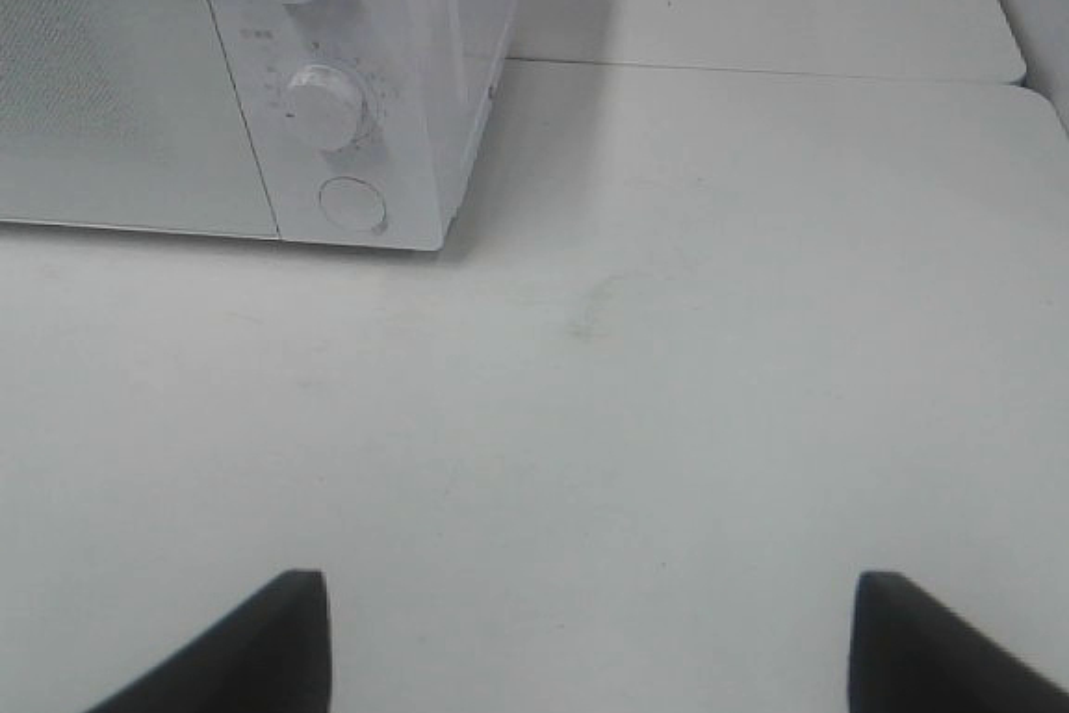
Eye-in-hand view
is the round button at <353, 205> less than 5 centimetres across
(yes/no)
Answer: yes
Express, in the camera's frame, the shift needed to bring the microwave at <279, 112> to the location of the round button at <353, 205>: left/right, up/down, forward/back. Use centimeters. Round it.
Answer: 3 right / 4 down / 4 forward
